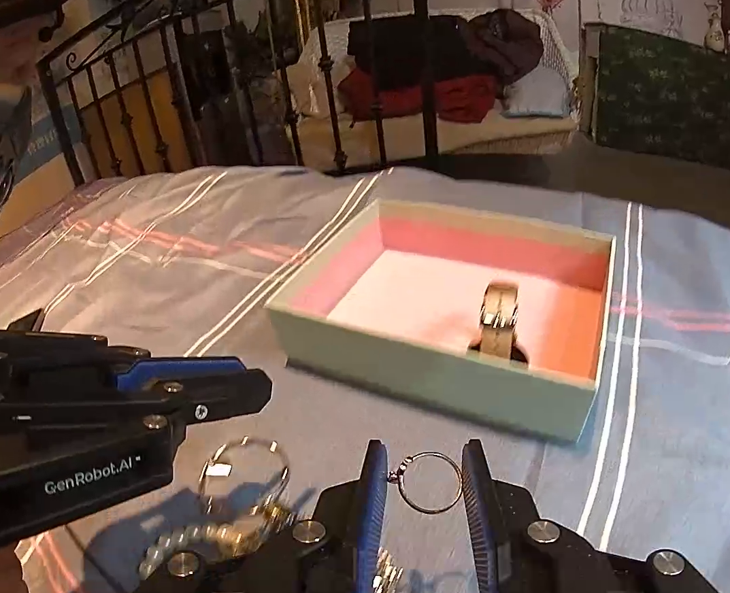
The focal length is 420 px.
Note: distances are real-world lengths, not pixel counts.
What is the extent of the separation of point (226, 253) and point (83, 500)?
0.411m

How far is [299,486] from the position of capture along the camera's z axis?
0.205 metres

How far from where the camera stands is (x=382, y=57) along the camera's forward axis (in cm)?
147.4

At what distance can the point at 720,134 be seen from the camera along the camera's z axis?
5.359ft

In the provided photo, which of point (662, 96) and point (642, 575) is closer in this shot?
point (642, 575)

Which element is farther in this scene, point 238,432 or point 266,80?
point 266,80

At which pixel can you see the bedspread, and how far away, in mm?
(728, 483), 144 mm

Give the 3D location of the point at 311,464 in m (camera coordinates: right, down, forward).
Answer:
(-0.031, 0.091, 0.216)

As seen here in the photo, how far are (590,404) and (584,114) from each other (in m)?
2.483

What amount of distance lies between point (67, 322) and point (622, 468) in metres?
0.547

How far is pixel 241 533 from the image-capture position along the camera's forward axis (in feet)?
0.593

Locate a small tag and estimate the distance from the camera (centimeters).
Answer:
(218, 469), 21.9 centimeters

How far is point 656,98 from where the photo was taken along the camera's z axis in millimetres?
1708

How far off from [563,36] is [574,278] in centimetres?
254.4

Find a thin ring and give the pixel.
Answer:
(432, 481)

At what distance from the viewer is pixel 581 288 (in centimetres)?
29.6

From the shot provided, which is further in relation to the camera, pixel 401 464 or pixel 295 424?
pixel 295 424

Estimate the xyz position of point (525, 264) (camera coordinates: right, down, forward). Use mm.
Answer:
(126, -27, 314)

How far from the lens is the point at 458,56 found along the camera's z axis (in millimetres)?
1402

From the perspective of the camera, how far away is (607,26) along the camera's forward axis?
160.8 cm
